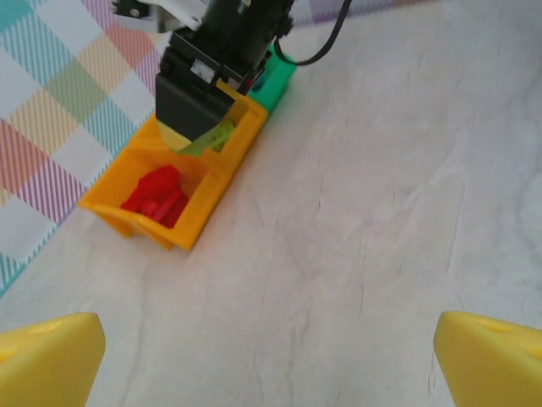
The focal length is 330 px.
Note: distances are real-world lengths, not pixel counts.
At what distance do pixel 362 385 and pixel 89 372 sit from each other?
9.25 inches

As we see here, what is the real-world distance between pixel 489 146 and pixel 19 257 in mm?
724

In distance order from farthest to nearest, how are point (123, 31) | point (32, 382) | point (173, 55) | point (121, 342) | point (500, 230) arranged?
point (123, 31)
point (121, 342)
point (500, 230)
point (173, 55)
point (32, 382)

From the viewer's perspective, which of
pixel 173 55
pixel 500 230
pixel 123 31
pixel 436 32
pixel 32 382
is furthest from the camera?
pixel 123 31

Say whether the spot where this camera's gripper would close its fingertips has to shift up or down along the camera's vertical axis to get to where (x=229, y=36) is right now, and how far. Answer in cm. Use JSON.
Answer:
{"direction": "up", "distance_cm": 16.1}

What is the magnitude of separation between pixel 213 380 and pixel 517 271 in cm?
28.0

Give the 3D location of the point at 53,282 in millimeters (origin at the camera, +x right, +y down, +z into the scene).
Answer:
(-321, 118, 498)

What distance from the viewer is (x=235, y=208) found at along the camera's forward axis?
44.2 centimetres

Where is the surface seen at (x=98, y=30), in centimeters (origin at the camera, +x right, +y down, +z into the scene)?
(-33.5, -34.9, 65.8)

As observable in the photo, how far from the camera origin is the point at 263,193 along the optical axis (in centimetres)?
43.8

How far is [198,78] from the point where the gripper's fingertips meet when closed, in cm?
21.8

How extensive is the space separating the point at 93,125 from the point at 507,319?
2.354 ft

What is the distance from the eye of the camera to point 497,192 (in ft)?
1.031

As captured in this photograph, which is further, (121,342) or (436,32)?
(436,32)

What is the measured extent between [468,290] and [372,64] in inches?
15.16

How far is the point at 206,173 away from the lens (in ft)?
1.495

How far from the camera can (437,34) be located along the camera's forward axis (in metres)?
0.503

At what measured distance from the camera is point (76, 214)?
59.3cm

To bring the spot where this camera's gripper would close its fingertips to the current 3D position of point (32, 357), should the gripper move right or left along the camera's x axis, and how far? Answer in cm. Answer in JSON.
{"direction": "left", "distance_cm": 4.8}

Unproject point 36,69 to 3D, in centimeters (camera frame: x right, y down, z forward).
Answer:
(-40.0, -23.6, 57.4)

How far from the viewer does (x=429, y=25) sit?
52.6cm

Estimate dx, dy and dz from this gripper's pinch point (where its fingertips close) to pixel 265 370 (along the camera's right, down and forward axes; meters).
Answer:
(-0.001, 0.114, 0.205)

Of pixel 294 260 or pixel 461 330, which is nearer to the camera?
pixel 461 330

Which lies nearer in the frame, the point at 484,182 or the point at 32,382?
the point at 32,382

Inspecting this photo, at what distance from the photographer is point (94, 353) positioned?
0.292 ft

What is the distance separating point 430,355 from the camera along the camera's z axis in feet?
0.831

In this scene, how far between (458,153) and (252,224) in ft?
0.806
